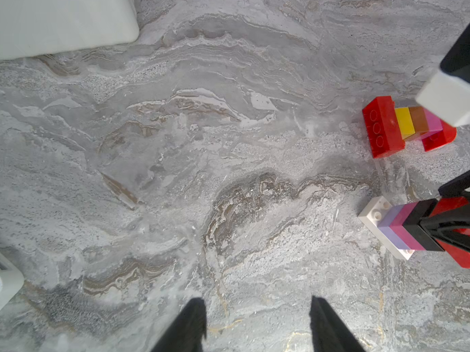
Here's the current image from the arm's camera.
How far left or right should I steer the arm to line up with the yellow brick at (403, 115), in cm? 17 cm right
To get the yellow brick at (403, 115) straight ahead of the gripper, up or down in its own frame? up
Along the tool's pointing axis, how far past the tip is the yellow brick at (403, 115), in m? 0.21 m
